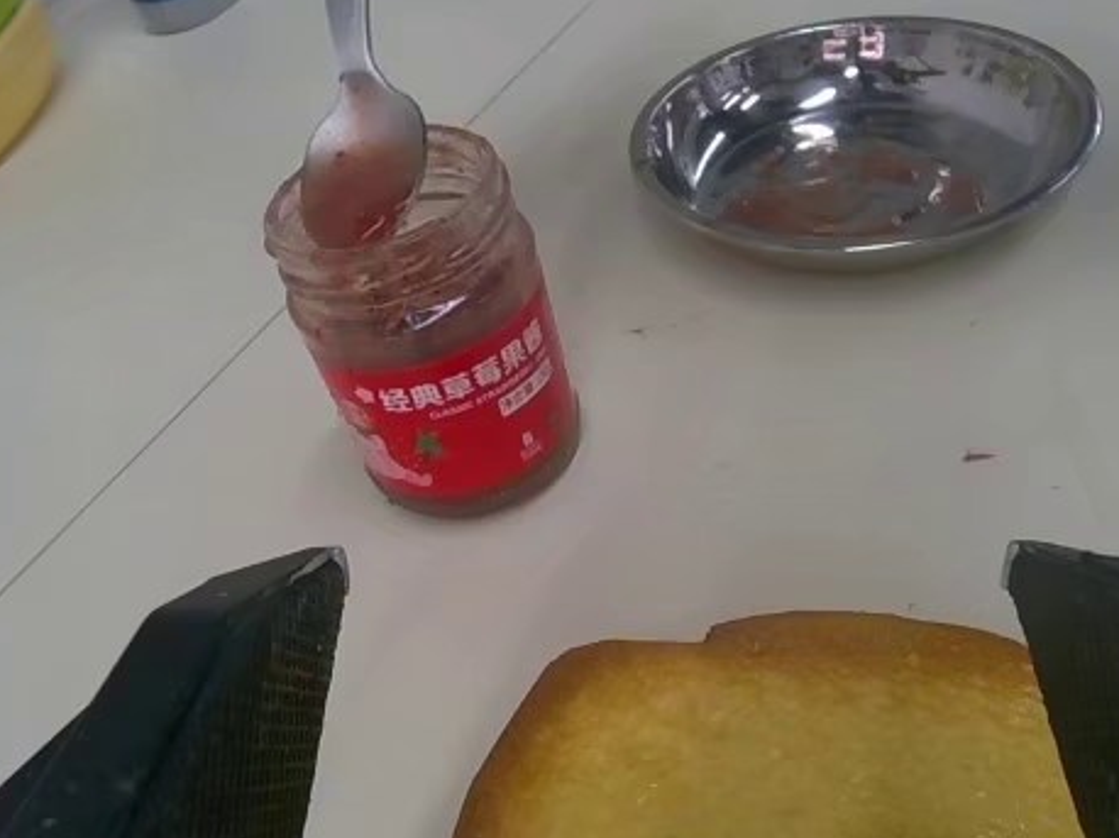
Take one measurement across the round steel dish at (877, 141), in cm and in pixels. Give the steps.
Physical span ≈ 14.1 cm
Edges: (632, 162), (1102, 123)
Apparent span = √((1102 − 632)² + (162 − 123)²) = 472 px
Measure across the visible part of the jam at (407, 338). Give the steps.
Physical span ≈ 5.5 cm
Edges: (320, 370), (546, 290)
Apparent span = √((546 − 320)² + (370 − 290)²) = 240 px
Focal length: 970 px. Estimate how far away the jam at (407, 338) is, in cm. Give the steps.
Distance from the camera = focal length × physical span / apparent span = 970 × 5.5 / 240 = 22.2 cm
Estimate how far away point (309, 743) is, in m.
0.091
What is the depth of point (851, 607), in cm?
21.3
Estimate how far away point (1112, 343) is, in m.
0.252
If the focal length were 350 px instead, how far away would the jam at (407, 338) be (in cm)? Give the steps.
Distance from the camera = focal length × physical span / apparent span = 350 × 5.5 / 240 = 8.0 cm
